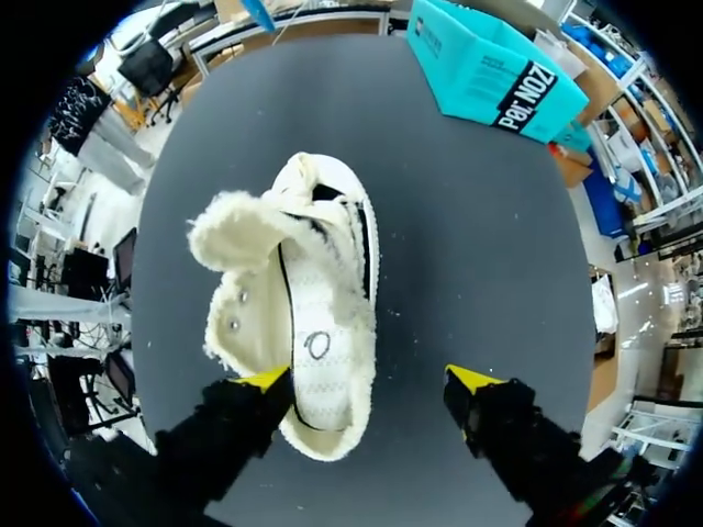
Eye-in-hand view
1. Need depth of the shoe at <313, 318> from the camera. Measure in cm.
Close to 18.3 cm.
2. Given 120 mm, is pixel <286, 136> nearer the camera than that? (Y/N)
N
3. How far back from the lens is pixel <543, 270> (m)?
The depth is 0.226 m.
